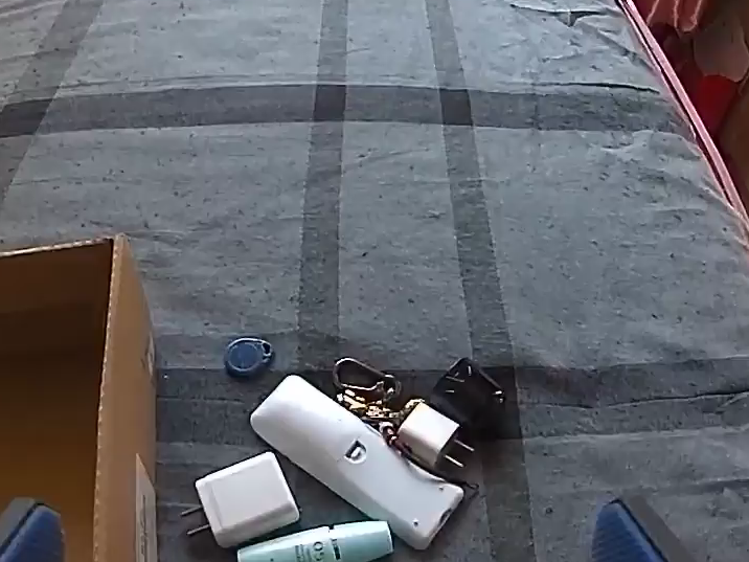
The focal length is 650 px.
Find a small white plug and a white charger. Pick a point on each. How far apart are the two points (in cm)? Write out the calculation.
Small white plug: at (430, 433), depth ≈ 38.3 cm
White charger: at (246, 496), depth ≈ 35.9 cm
Difference across the image ≈ 11.4 cm
Depth difference = 38.3 - 35.9 = 2.4 cm
Distance = sqrt(difference across the image^2 + depth difference^2) = sqrt(11.4^2 + 2.4^2) = 11.6 cm
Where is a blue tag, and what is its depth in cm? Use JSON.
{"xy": [246, 352], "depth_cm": 42.9}
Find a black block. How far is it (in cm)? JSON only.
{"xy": [470, 391], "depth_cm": 39.0}
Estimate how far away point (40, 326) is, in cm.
38.8
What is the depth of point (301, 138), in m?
0.548
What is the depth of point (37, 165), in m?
0.532
